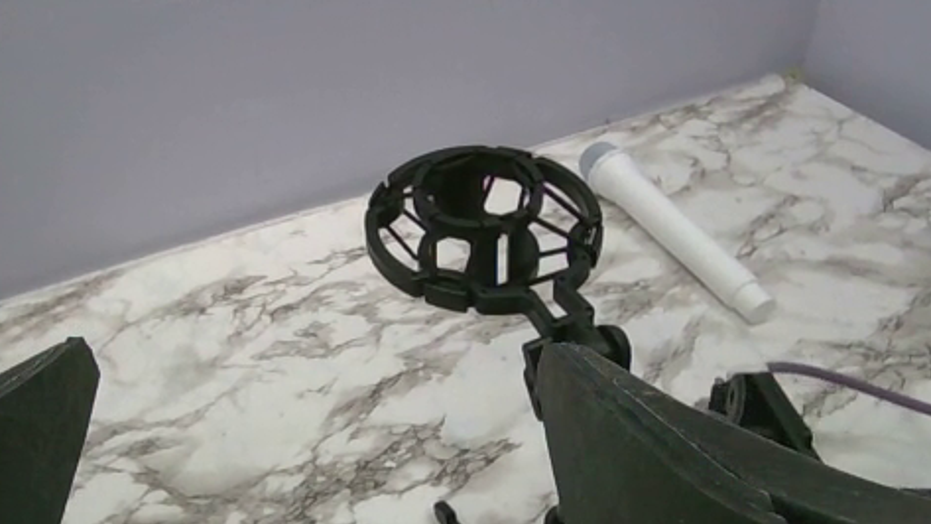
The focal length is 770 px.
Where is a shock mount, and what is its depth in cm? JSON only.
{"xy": [487, 223], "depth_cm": 29.1}
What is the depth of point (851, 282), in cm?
63.5
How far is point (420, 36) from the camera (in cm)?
71.3
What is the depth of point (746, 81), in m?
0.90
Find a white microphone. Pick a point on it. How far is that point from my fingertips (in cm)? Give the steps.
Where the fingertips would meet: pixel (320, 367), depth ≈ 14.9 cm
White microphone: pixel (674, 231), depth ≈ 66.2 cm
Ahead = object depth - fingertip depth = 66.2 - 14.9 = 51.3 cm
Right of the fingertips ≈ 28.2 cm
Down from the fingertips ≈ -5.1 cm
Straight-line distance = sqrt(ahead^2 + right^2 + down^2) = sqrt(51.3^2 + 28.2^2 + (-5.1)^2) = 58.8 cm
